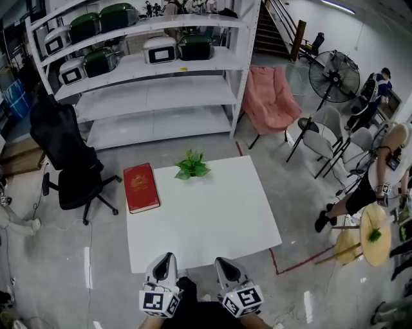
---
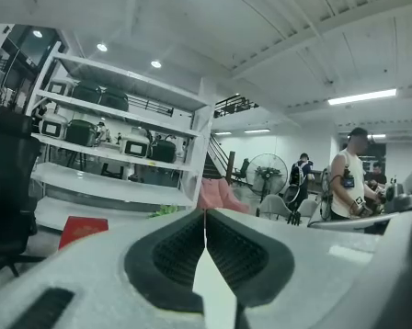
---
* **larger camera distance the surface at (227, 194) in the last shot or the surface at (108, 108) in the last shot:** the surface at (227, 194) in the last shot
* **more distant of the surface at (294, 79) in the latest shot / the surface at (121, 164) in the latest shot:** the surface at (121, 164) in the latest shot
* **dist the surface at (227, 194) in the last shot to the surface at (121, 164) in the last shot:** 244 centimeters
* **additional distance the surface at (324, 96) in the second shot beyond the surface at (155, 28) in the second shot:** 94 centimeters
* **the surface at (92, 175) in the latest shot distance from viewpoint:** 154 centimeters
